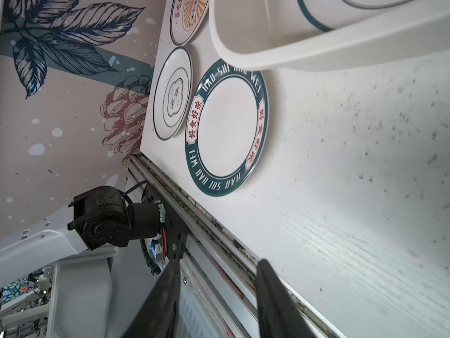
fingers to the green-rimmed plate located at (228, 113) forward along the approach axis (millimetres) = 237
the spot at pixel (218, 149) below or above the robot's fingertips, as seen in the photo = above
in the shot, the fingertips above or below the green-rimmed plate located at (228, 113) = below
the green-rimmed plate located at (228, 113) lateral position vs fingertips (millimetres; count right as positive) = 19
